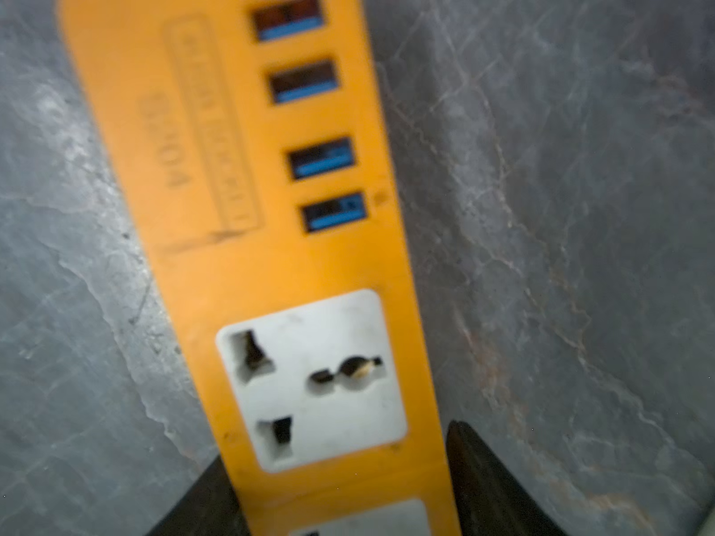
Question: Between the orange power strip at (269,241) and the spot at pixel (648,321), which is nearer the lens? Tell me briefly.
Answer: The orange power strip at (269,241).

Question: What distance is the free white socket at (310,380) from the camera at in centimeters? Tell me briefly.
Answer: 6 centimetres.

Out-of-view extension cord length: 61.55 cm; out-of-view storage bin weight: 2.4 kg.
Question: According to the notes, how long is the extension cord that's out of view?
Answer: 61.55 cm

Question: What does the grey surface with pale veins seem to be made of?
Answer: It seems to be made of marble or a marble-look stone.

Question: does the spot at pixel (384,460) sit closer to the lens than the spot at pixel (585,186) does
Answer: Yes

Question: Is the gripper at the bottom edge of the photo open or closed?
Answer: Open, with its fingers apart.

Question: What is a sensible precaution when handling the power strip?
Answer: Keep it dry and don't poke the sockets.

